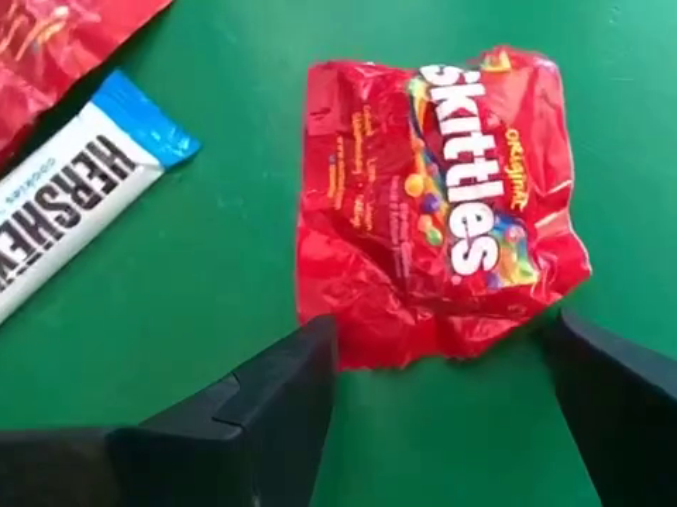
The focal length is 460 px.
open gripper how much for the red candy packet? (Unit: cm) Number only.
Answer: 6.2
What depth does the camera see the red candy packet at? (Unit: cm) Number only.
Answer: 10.0
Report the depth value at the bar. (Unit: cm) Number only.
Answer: 11.2
